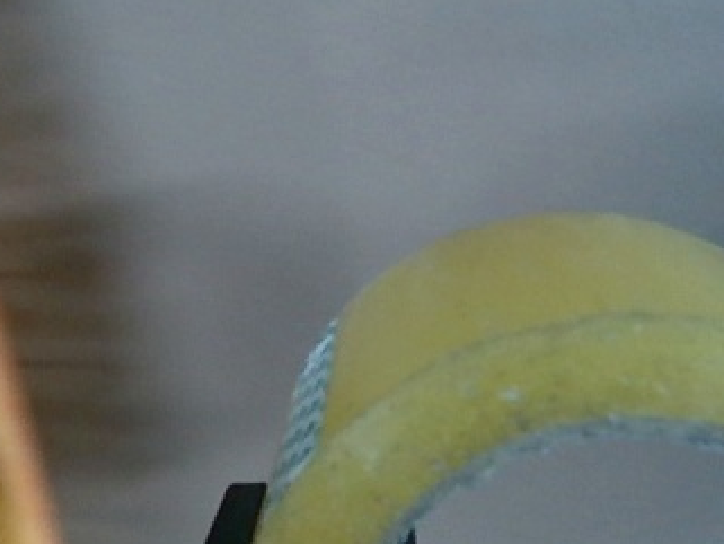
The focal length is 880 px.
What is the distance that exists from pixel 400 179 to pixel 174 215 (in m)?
0.091

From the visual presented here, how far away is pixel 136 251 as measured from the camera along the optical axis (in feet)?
1.140

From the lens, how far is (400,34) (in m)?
0.333

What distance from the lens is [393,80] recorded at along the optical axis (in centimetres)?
33.8

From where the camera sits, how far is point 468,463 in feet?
0.392

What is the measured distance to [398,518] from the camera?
12.2cm

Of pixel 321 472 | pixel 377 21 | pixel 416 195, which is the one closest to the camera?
pixel 321 472

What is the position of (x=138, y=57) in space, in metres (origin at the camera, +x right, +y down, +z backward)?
(-0.084, -0.080, -0.325)

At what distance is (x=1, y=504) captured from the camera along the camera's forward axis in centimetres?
35.6

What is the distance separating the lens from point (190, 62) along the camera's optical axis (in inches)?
12.90

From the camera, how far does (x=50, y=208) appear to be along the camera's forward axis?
0.338 meters

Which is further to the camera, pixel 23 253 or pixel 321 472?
pixel 23 253

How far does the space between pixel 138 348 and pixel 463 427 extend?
264 millimetres

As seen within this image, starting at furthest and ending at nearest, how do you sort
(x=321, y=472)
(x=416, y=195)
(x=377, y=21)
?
(x=416, y=195) → (x=377, y=21) → (x=321, y=472)

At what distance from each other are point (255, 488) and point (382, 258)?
0.204 meters

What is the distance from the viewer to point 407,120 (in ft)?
1.127

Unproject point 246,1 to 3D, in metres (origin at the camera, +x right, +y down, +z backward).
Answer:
(-0.043, -0.101, -0.323)

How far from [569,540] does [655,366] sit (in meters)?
0.326

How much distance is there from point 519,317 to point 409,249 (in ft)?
0.795

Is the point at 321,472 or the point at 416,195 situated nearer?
the point at 321,472

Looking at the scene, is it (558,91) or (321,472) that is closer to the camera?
(321,472)

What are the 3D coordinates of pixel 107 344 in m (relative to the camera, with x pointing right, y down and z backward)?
(-0.104, 0.029, -0.357)

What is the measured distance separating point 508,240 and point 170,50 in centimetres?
21.8
